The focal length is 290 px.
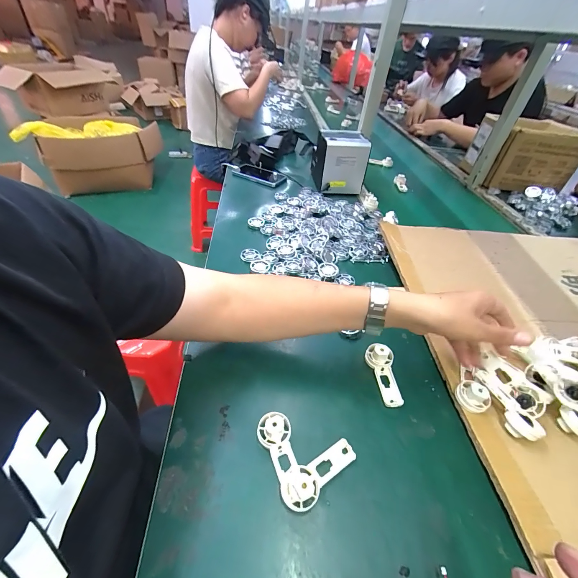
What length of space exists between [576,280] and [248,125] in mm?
1231

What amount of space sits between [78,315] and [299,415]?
0.28m

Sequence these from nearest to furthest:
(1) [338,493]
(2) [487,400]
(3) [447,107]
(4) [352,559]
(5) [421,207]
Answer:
(4) [352,559] < (1) [338,493] < (2) [487,400] < (5) [421,207] < (3) [447,107]

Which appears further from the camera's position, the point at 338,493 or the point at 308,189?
the point at 308,189

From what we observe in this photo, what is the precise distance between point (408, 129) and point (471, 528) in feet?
5.91

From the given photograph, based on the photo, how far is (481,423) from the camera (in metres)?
0.37

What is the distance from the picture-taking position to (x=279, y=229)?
66.9 cm

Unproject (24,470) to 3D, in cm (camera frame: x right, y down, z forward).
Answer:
(-16.6, 11.4, 18.4)

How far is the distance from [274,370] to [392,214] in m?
0.52

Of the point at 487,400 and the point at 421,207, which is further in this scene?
the point at 421,207

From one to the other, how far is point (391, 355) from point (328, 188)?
573 mm

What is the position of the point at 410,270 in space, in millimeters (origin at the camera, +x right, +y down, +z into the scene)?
(243, -37, 590)

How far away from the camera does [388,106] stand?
221.0 cm

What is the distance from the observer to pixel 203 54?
1168 mm

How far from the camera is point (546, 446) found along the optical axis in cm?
35.8

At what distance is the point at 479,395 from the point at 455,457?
84 millimetres

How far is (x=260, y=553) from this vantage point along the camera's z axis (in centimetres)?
27.9

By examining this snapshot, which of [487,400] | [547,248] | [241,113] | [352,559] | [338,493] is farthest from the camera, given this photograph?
[241,113]

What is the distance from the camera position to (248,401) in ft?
1.29

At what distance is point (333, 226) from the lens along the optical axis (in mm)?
700

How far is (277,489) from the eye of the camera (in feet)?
1.04

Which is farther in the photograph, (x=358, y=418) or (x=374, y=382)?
(x=374, y=382)

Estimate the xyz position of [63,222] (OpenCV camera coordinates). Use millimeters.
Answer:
(-178, -52, 232)
